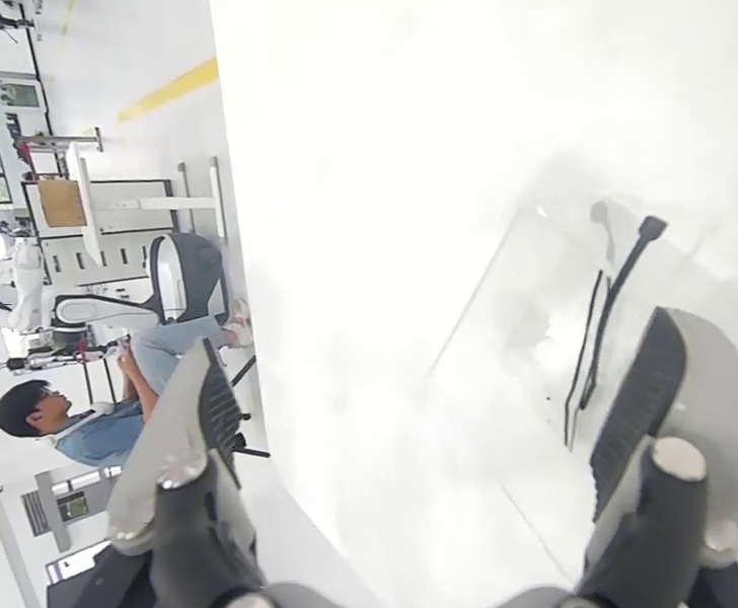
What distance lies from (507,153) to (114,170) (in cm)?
546.8

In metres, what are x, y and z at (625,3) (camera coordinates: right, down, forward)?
(0.081, -0.093, 0.134)

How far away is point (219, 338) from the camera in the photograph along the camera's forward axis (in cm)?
258.7

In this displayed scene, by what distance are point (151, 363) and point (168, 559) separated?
2.492 metres

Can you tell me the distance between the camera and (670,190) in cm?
13.0

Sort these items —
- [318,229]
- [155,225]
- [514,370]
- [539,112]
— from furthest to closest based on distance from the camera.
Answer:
[155,225]
[318,229]
[514,370]
[539,112]

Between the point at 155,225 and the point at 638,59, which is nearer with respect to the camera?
the point at 638,59

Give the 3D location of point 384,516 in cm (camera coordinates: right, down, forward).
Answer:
(1.4, 15.3, 32.0)

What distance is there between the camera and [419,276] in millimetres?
242

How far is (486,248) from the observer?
198mm

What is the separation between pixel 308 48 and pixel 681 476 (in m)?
0.320

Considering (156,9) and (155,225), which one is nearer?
(156,9)

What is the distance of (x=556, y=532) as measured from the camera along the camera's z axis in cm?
18.8

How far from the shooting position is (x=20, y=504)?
5428mm

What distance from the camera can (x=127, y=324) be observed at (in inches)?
110.36

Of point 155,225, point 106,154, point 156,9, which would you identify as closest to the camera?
point 156,9

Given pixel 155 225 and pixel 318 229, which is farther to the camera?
pixel 155 225

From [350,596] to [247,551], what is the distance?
254.0 cm

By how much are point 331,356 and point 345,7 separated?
224 mm

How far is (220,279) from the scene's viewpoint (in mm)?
2880

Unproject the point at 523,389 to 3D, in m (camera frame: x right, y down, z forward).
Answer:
(0.069, 0.038, 0.192)

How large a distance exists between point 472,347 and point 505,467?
0.198ft

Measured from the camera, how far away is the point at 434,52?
0.682 ft
